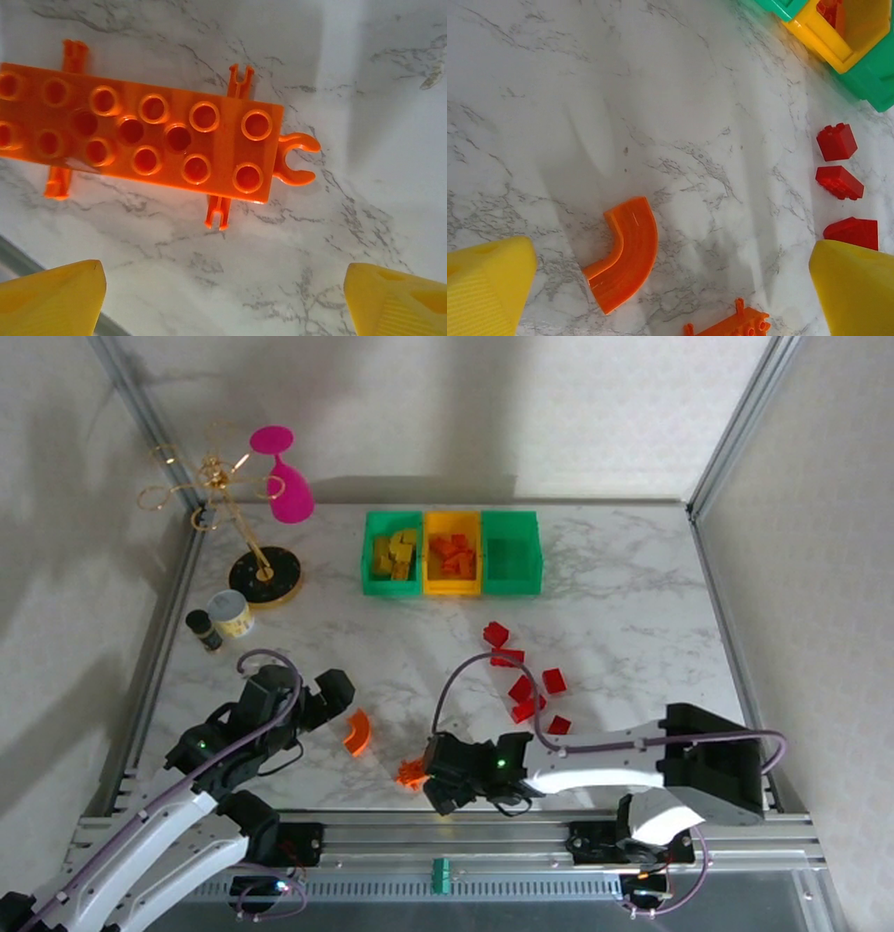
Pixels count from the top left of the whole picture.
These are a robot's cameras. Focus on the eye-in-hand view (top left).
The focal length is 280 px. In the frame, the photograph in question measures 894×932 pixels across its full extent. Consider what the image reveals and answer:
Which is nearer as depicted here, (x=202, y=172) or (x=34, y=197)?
(x=202, y=172)

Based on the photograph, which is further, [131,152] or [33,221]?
[33,221]

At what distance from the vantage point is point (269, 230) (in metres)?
0.107

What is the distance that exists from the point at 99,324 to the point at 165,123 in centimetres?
9.0

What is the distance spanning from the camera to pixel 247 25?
0.103 metres

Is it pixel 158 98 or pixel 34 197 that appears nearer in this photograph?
pixel 158 98

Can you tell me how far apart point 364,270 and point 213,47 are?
92 mm

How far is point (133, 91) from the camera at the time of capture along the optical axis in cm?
8.7

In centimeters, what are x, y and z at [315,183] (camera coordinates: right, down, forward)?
(3.5, 0.5, 10.5)

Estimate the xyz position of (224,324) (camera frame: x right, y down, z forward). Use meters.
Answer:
(0.000, 0.062, 0.110)

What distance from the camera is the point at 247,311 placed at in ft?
0.358

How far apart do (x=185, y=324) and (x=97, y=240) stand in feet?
0.162

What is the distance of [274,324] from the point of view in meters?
0.109

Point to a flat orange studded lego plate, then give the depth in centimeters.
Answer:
[140, 133], 9.2 centimeters

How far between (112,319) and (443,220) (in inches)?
5.37

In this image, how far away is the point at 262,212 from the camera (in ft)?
0.349

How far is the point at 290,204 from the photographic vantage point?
4.16 inches

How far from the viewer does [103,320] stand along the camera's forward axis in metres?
0.113
